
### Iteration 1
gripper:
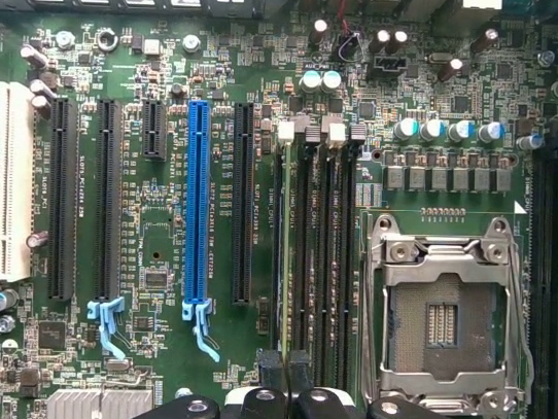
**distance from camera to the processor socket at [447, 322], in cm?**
Looks like 19.5 cm.


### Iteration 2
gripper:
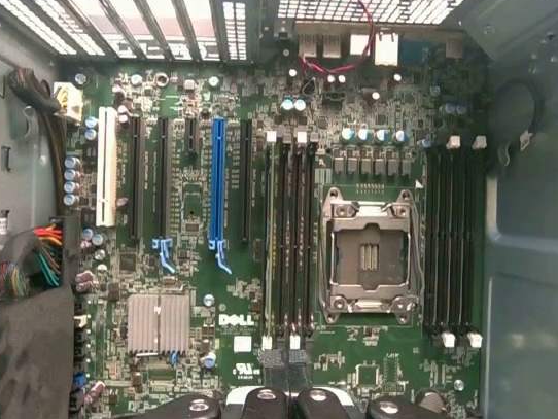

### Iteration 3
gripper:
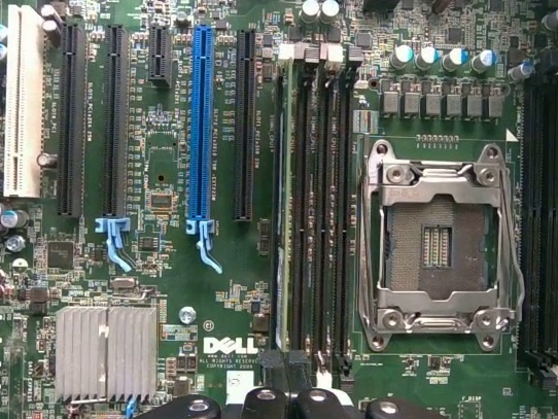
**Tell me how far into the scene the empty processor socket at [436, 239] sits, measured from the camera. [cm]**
It's 20.3 cm away.


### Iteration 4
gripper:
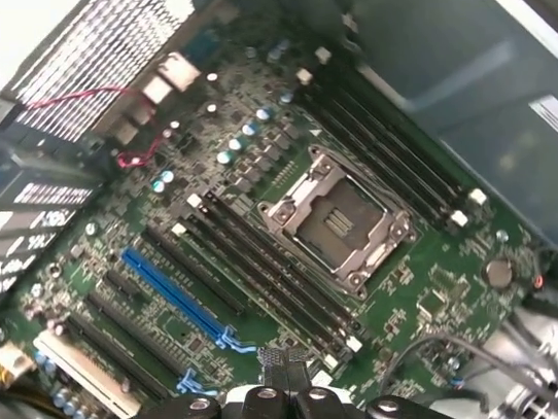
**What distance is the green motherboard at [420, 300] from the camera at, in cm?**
The green motherboard at [420, 300] sits about 30.4 cm away.


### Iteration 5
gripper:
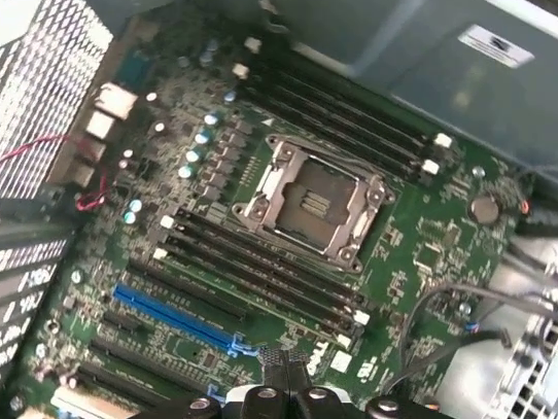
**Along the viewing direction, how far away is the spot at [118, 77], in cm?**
Looks like 27.2 cm.

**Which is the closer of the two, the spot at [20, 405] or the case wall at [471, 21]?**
The case wall at [471, 21] is closer to the camera.

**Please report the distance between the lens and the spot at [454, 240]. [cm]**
About 30.5 cm.

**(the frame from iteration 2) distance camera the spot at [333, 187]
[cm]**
Depth: 31.4 cm.

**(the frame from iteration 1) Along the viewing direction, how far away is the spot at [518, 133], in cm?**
Roughly 20.0 cm.

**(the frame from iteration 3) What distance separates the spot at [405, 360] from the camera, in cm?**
20.3 cm.

